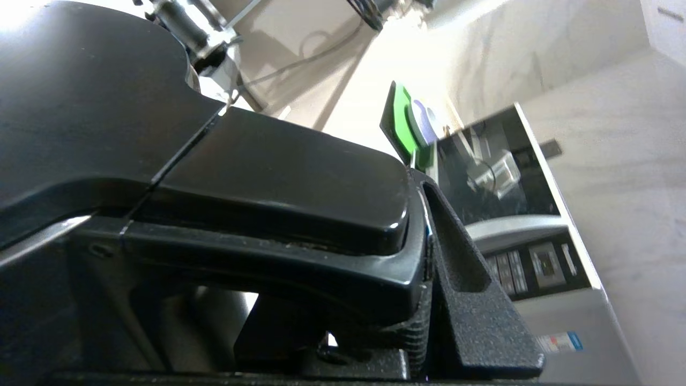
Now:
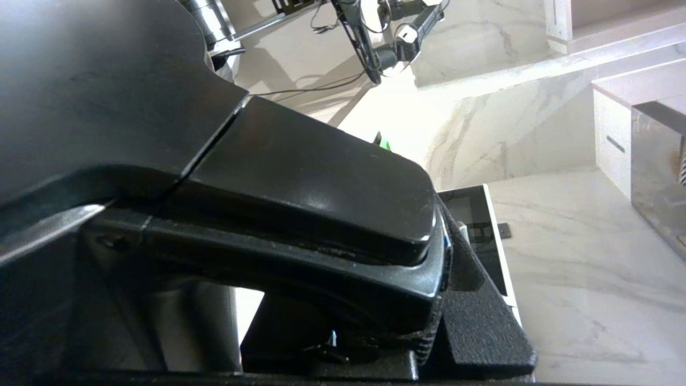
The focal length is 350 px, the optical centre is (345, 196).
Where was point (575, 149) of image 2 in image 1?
[620, 36]
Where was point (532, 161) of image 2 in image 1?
[571, 64]
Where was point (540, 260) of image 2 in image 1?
[600, 169]
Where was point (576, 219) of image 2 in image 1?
[635, 114]
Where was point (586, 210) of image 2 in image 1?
[646, 102]
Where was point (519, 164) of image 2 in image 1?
[557, 72]
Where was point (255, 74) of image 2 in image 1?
[259, 58]
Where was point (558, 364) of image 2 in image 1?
[640, 273]
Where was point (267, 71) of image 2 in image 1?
[269, 51]
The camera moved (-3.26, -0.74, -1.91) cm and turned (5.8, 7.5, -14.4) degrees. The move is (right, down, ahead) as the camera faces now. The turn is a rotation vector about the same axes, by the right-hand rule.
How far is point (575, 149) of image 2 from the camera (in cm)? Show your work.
Match in image 1: (620, 36)
Lens distortion: small
With the camera's turn undone = (620, 36) rotated by (-5.8, -7.5, 14.4) degrees = (569, 147)
Disparity in x = 569 - 575 = -6 px, too small to triangulate
Depth ≈ 137.1 cm
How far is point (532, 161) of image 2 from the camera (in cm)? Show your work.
Match in image 1: (571, 64)
Lens distortion: small
With the camera's turn undone = (571, 64) rotated by (-5.8, -7.5, 14.4) degrees = (525, 159)
Disparity in x = 525 - 532 = -7 px, too small to triangulate
Depth ≈ 143.6 cm
